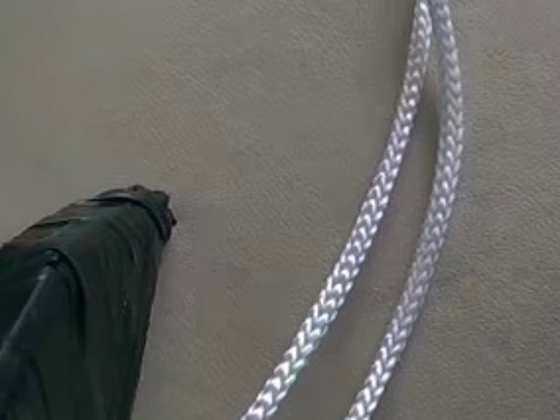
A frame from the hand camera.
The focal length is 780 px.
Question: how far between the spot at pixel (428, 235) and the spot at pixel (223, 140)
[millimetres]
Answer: About 32 mm

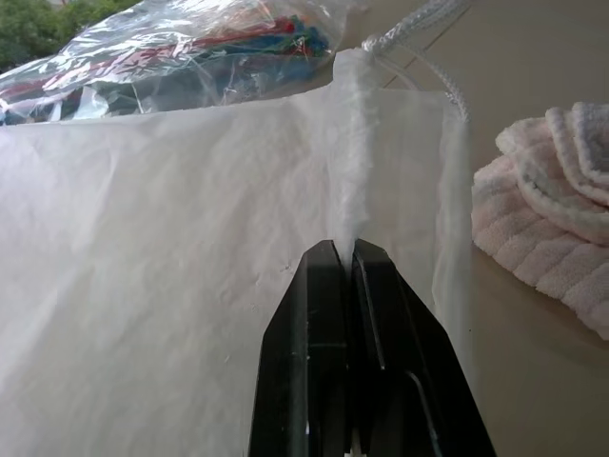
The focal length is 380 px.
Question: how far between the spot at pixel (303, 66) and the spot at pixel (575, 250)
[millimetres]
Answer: About 300 mm

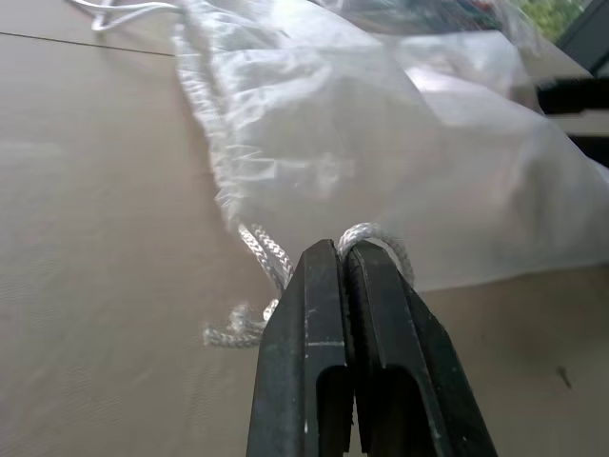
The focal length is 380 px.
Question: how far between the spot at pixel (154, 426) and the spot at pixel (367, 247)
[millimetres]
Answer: About 91 mm

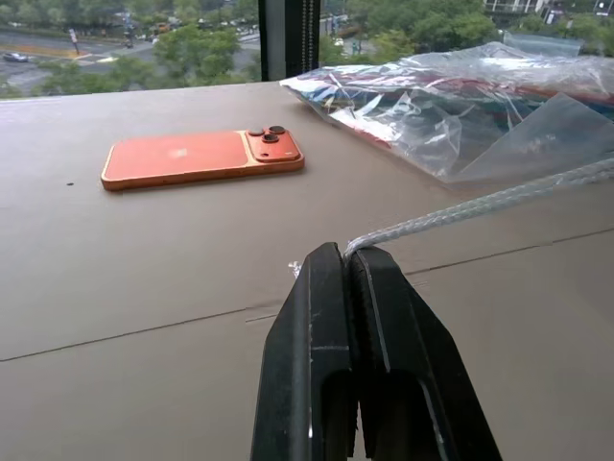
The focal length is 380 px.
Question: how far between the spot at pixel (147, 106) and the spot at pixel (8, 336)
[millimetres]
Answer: About 394 mm

